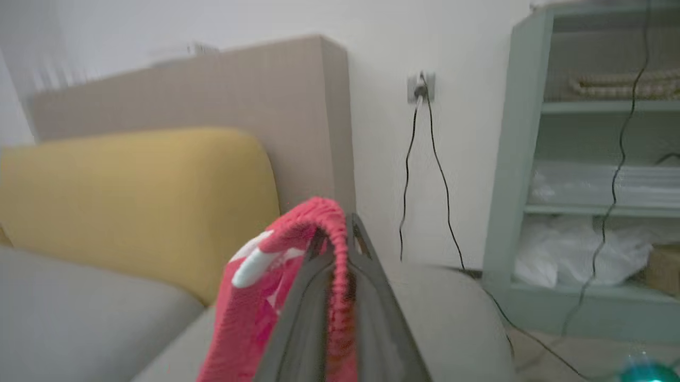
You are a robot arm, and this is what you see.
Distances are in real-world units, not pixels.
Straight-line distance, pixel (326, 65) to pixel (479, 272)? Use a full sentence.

The direct distance between pixel (326, 65) and pixel (479, 272) works out to 0.979 m.

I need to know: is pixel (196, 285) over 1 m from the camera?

No

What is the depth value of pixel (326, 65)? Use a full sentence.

In this image, the depth of pixel (326, 65) is roughly 0.734 m.

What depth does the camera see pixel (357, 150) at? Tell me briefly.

Pixel (357, 150) lies at roughly 1.029 m from the camera.

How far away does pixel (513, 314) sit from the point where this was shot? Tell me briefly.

The scene depth at pixel (513, 314) is 0.814 m.

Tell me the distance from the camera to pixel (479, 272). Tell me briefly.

The depth of pixel (479, 272) is 1.068 m.

